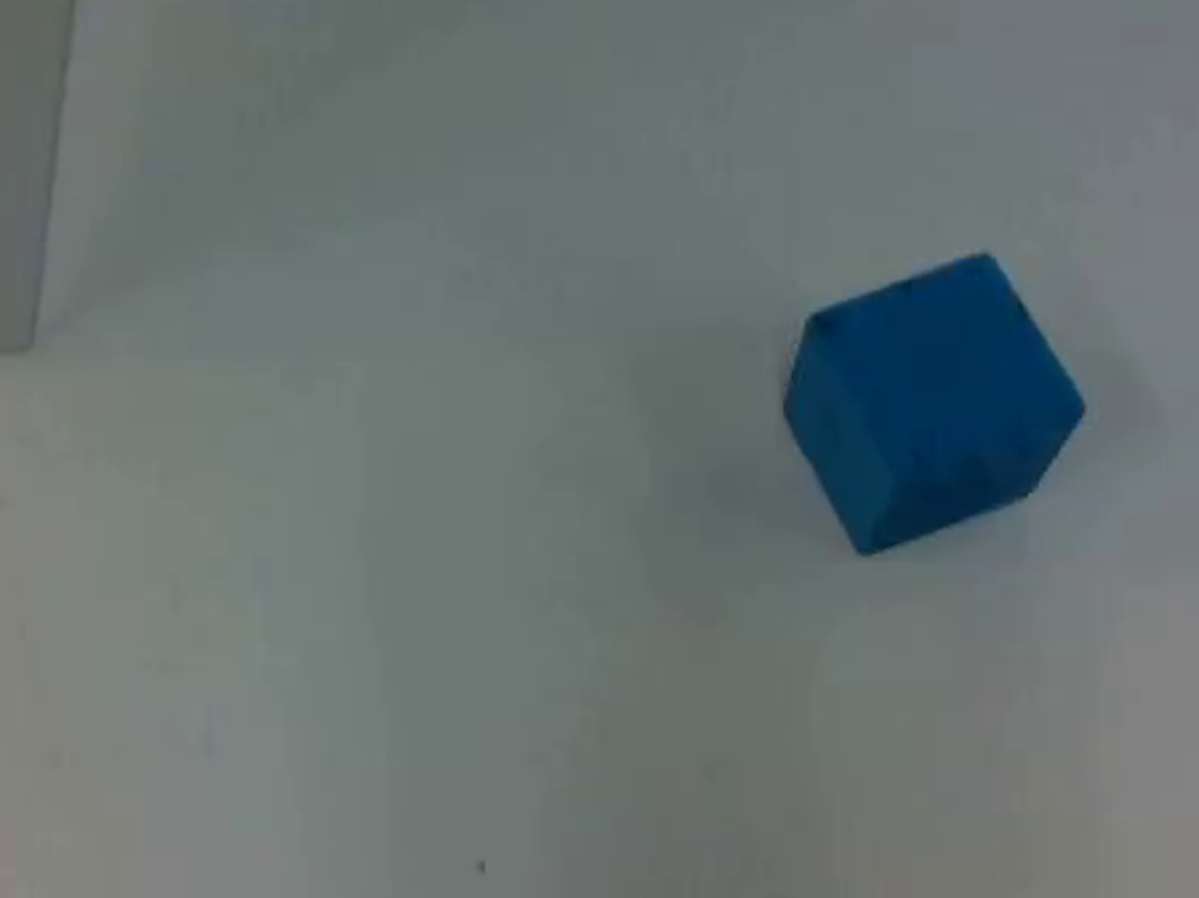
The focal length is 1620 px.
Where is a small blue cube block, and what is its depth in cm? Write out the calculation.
Position in the image: (936, 401)
Edge pixels: (801, 449), (1056, 355)
Size in the image = √((1056 - 801)² + (449 - 355)²) = 272 px
True size ≈ 6.9 cm
Depth = focal length · true size / size in the image = 1620 · 6.9 / 272 = 41.1 cm
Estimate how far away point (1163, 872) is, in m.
0.393
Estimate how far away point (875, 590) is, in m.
0.425
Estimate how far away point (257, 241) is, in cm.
47.8
